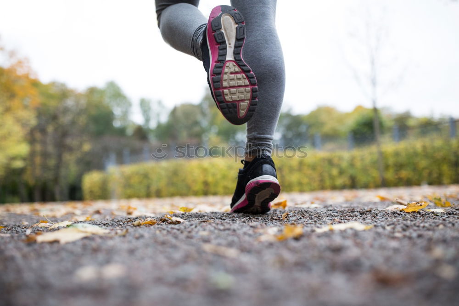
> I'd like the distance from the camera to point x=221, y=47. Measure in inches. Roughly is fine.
37
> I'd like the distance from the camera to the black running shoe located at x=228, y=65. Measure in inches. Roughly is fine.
37
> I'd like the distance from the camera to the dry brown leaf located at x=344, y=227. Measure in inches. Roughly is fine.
33
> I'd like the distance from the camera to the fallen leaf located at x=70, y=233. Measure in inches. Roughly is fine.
31
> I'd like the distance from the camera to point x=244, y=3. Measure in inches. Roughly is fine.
41
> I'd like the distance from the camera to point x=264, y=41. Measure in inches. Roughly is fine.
40
